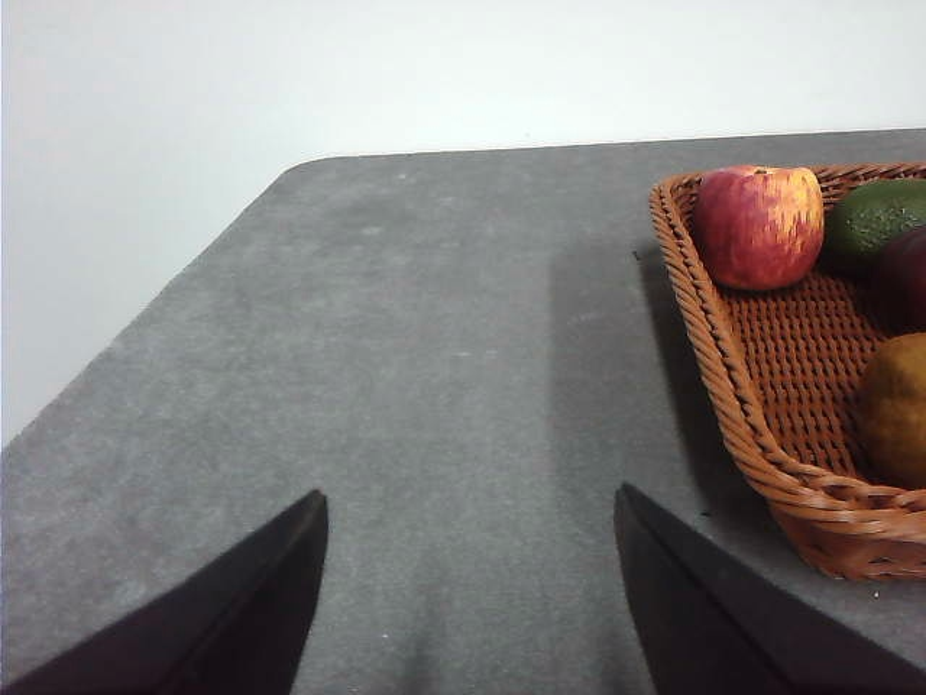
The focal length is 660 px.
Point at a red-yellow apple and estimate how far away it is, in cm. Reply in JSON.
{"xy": [757, 235], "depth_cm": 35.5}
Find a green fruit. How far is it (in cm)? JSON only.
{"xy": [878, 210], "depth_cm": 36.4}
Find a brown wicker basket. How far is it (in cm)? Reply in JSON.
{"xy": [783, 354], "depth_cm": 33.6}
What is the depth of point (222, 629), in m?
0.08
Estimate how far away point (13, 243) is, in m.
0.79
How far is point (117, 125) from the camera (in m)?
0.72
